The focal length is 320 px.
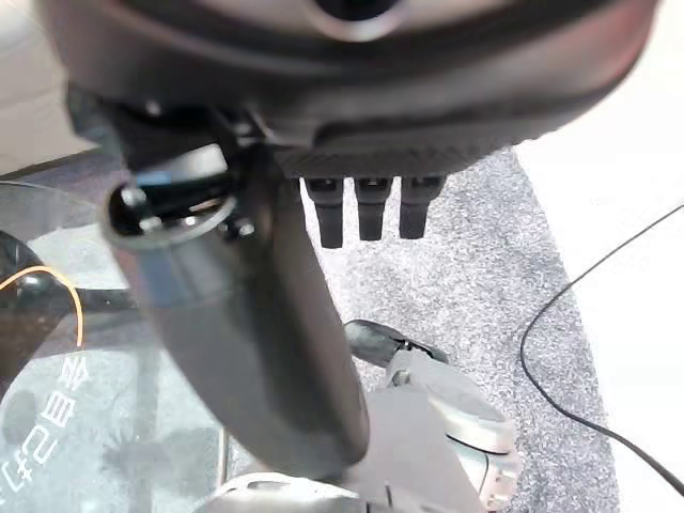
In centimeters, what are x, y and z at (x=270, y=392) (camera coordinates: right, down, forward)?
(-1.4, 2.4, 6.3)

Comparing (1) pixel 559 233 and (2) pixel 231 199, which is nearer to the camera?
(2) pixel 231 199

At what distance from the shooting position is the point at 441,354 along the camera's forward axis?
55.8 centimetres

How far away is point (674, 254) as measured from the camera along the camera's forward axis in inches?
20.47

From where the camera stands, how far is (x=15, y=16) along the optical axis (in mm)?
404

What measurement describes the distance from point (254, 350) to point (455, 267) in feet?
1.88

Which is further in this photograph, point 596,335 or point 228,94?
point 596,335

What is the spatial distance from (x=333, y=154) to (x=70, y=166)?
32.76 inches

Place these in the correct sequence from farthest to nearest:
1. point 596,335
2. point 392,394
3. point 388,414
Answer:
point 596,335 > point 392,394 > point 388,414

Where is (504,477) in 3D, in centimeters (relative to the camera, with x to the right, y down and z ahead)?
(11.2, 14.4, 22.1)

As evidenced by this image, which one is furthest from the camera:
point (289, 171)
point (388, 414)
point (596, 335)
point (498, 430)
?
point (596, 335)

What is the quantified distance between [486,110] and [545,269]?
603 mm

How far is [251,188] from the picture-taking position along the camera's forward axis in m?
0.05

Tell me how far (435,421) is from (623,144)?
2.208 ft

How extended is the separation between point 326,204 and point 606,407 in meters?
0.60

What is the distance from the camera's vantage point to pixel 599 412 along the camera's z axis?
0.49m

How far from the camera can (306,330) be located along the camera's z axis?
2.48 inches

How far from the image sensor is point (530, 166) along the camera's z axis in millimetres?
601

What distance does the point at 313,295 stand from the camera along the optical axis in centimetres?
6.6

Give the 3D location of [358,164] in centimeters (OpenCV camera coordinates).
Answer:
(0.4, -2.3, 7.1)

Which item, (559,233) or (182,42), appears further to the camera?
(559,233)

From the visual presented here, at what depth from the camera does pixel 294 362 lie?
0.06 m

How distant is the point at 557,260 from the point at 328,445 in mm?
606
